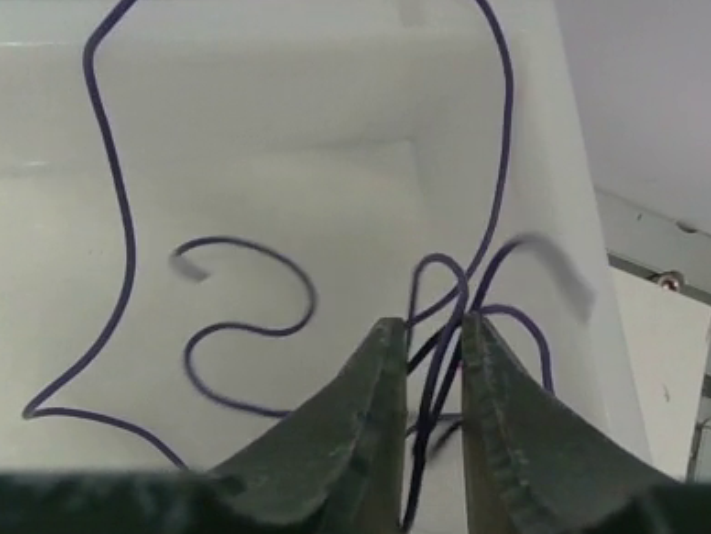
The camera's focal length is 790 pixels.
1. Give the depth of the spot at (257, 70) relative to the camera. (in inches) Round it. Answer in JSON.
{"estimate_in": 7}
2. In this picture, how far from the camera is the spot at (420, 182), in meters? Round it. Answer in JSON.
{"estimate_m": 0.24}
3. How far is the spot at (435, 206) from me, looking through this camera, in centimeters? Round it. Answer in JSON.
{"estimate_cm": 23}
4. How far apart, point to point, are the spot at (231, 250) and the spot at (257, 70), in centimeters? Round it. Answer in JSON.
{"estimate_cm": 7}
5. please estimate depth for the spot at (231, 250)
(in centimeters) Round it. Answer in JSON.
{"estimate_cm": 23}
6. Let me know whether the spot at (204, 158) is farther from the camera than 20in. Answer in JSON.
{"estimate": false}
